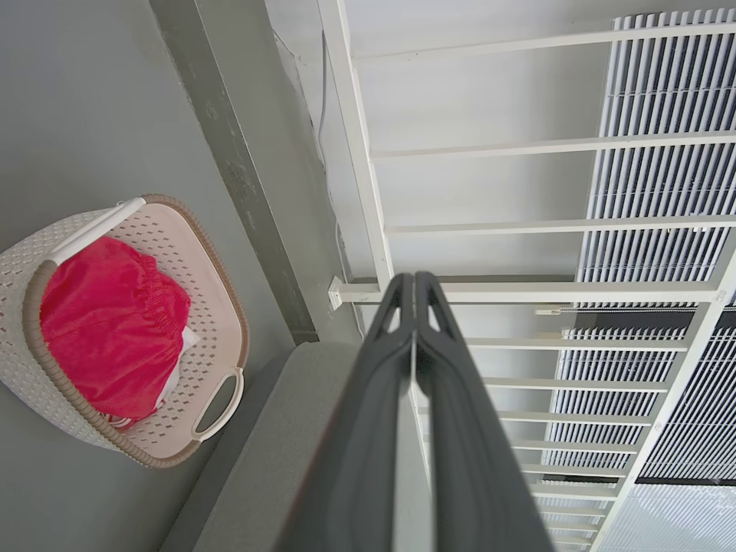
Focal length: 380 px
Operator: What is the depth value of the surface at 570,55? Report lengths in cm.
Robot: 77.1 centimeters
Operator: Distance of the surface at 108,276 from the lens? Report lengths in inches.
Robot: 17.3 inches
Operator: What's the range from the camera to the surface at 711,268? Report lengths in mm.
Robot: 807 millimeters
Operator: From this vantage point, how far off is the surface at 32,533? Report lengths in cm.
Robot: 41.7 centimeters
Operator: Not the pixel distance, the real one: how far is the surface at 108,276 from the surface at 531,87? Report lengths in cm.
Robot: 91.1 centimeters
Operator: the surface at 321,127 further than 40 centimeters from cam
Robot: Yes
